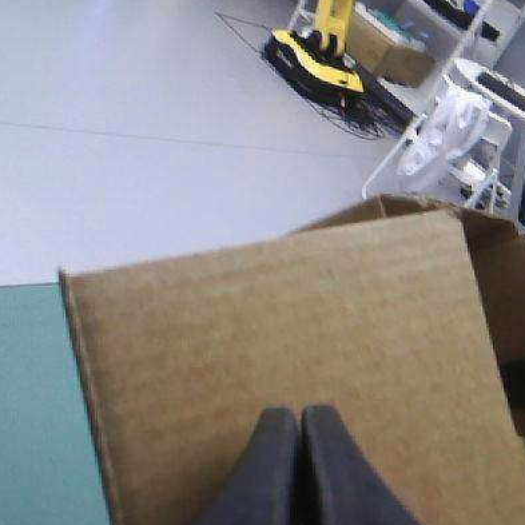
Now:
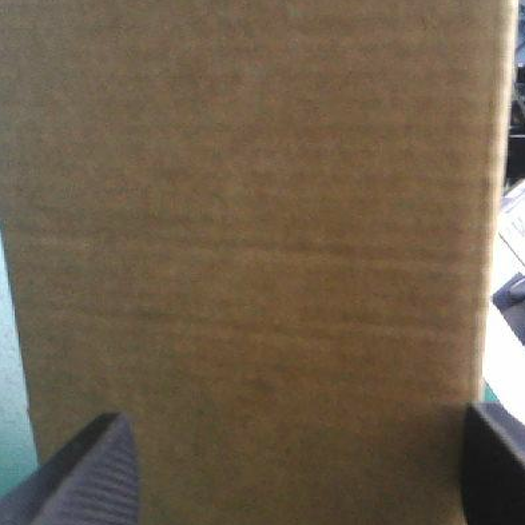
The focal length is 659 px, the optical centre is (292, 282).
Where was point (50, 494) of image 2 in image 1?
on the gripper
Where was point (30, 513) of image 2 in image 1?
on the gripper
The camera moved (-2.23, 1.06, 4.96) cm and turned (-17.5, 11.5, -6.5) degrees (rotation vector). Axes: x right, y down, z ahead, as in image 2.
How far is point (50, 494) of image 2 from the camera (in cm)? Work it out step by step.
Match in image 1: it moves with the camera, so can't triangulate
Depth by eye ≈ 8.7 cm
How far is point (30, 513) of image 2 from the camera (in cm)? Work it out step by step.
Match in image 1: it moves with the camera, so can't triangulate
Depth by eye ≈ 8.3 cm
